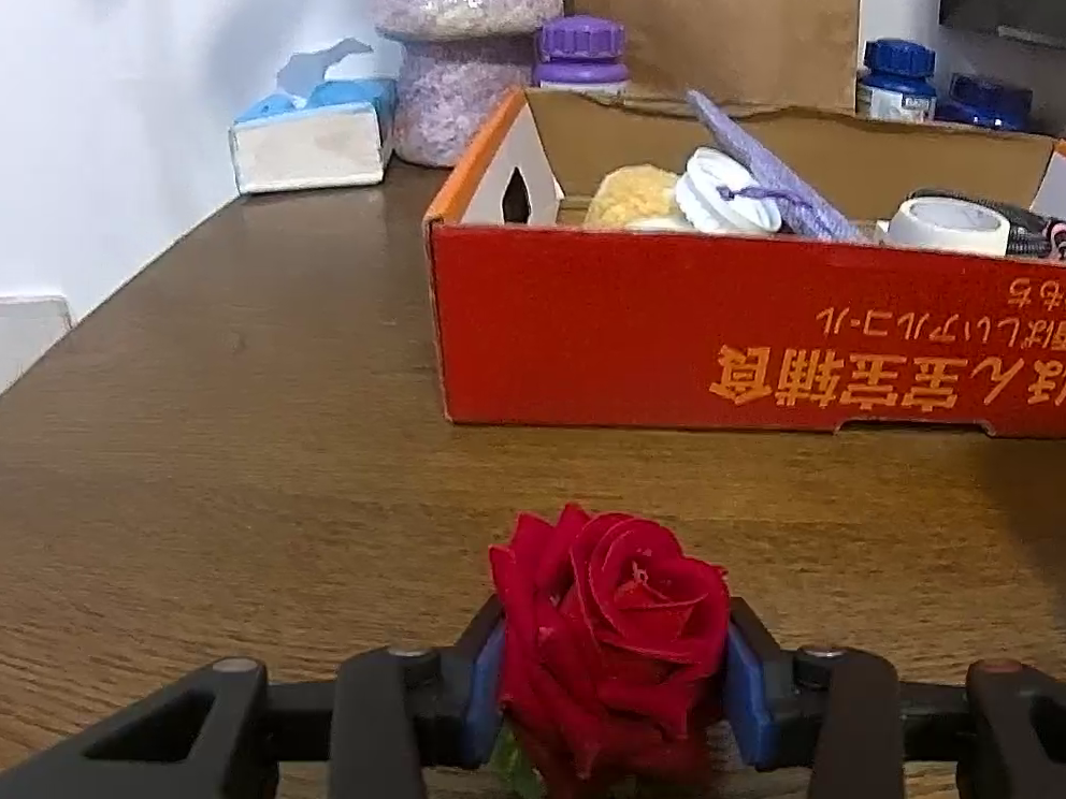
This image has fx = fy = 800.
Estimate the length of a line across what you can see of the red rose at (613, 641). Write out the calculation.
Actual span ≈ 4.6 cm
Opposite edges: (605, 513), (622, 775)
Span in the image = √((622 - 605)² + (775 - 513)²) = 263 px
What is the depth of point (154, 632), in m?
0.18
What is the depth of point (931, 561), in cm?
21.2
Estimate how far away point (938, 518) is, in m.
0.23
